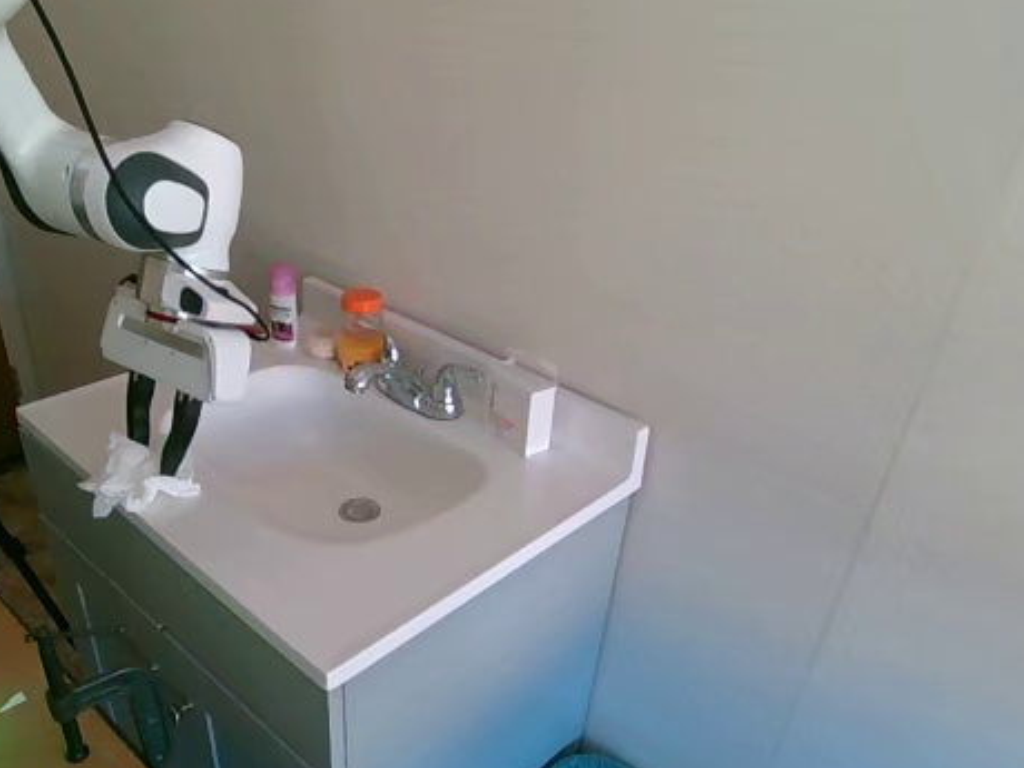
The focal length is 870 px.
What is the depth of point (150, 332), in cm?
91.3
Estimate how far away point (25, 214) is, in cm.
83.0
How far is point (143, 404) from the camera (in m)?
0.947
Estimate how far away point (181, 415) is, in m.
0.899
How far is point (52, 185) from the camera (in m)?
0.785
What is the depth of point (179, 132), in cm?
82.0
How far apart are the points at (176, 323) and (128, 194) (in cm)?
15.3
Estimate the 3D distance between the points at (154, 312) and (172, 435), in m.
0.125
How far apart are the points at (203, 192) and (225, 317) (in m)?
0.115
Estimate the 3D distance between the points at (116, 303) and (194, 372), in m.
0.147
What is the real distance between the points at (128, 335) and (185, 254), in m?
0.131
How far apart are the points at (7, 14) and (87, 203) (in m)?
0.163
